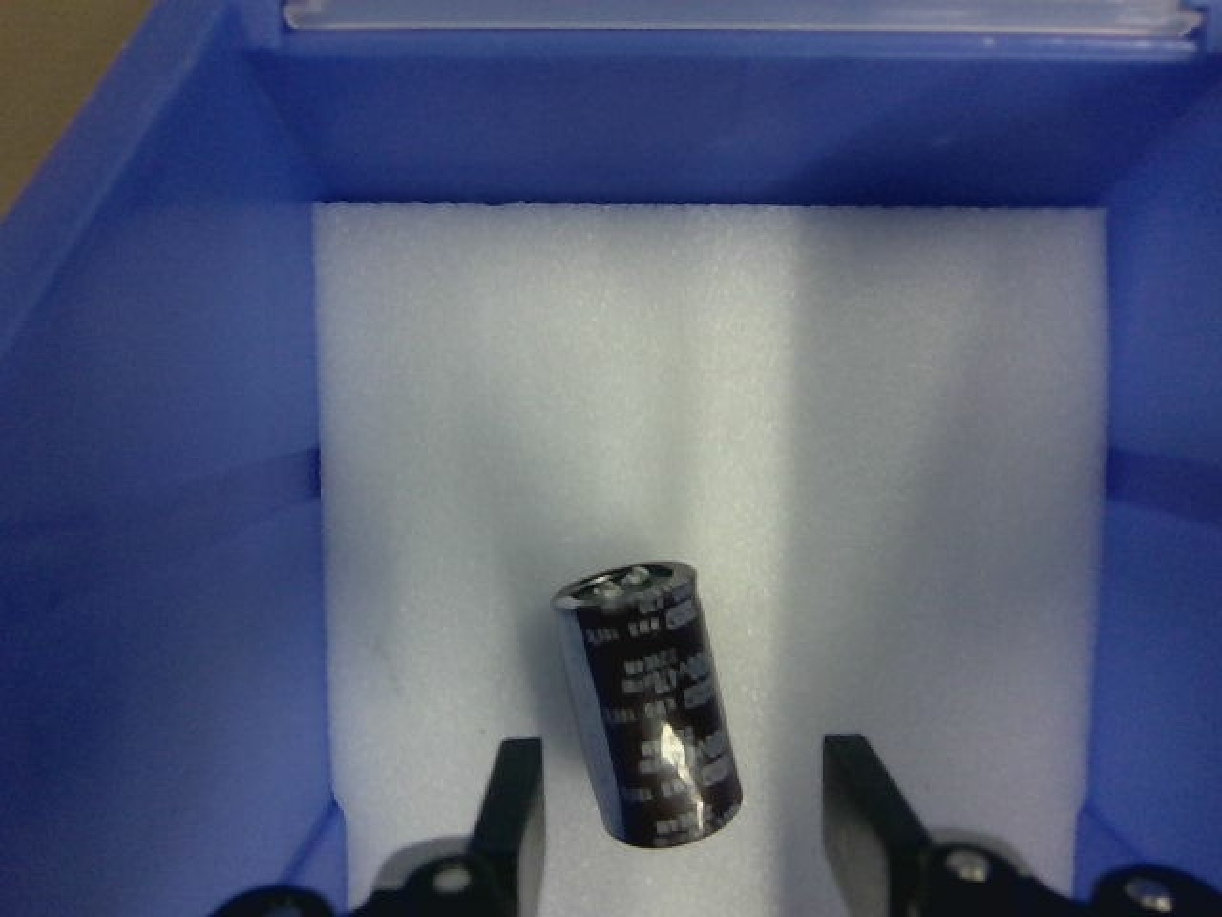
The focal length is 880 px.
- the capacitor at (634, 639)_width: 3.0 centimeters
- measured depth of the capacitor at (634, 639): 17.2 centimeters
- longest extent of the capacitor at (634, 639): 5.7 centimeters
